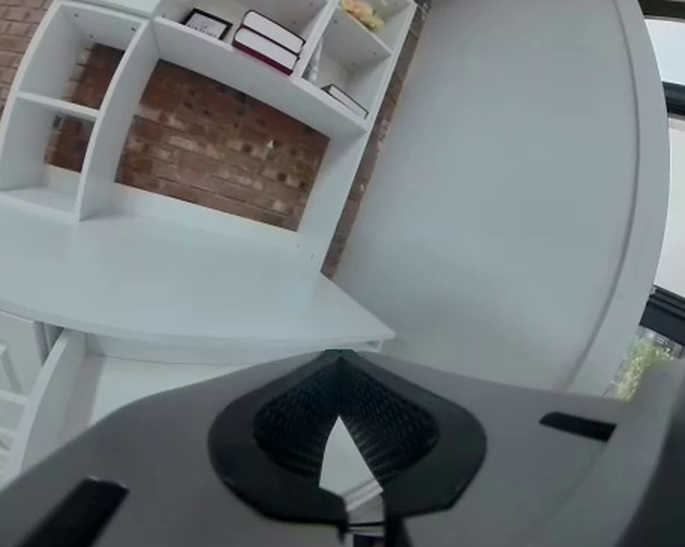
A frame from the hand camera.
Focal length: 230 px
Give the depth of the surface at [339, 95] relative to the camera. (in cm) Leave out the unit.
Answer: 53.4
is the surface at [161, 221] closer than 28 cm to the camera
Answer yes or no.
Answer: no
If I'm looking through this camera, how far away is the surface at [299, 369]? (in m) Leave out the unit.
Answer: 0.093
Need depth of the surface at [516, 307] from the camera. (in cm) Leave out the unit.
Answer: 57.9
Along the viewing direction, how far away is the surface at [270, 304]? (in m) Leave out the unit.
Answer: 0.437
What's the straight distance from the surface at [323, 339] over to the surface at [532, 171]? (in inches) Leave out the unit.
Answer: 30.2
